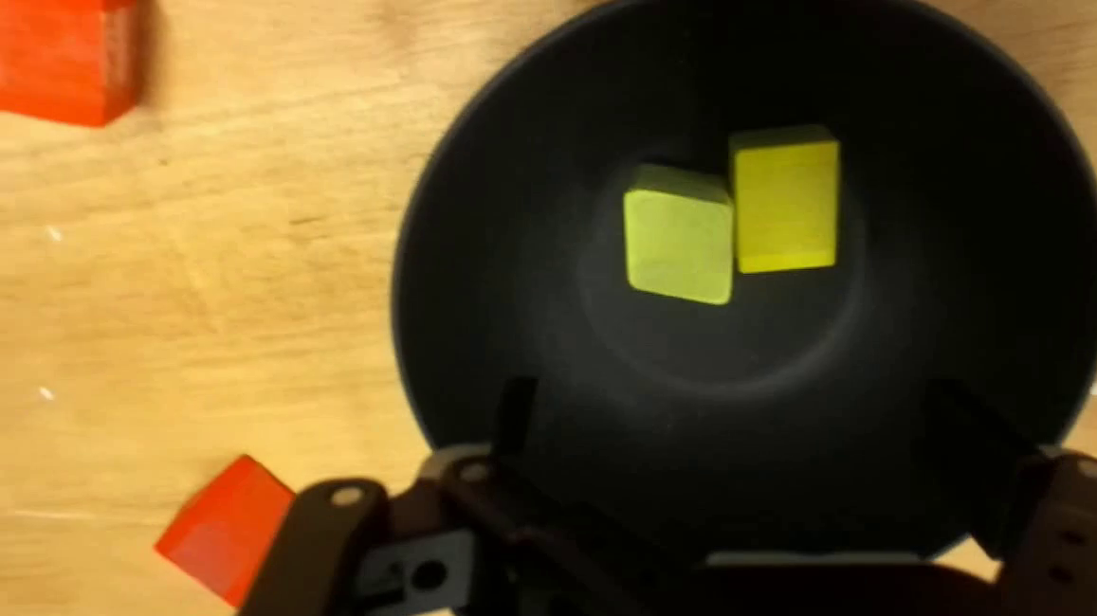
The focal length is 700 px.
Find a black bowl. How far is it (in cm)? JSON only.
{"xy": [731, 427], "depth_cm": 23.3}
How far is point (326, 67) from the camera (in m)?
0.209
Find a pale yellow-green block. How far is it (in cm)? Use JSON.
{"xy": [676, 200], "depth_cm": 18.7}
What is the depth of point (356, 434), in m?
0.275
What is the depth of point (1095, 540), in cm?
9.1
